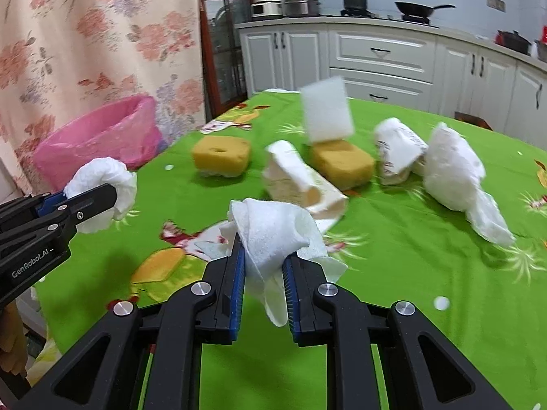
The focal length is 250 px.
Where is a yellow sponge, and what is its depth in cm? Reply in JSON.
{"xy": [216, 154], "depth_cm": 28.2}
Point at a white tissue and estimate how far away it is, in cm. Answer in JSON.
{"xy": [100, 170], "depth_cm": 15.8}
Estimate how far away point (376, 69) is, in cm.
141.8
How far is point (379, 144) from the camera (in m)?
0.255
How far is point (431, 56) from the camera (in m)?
1.149
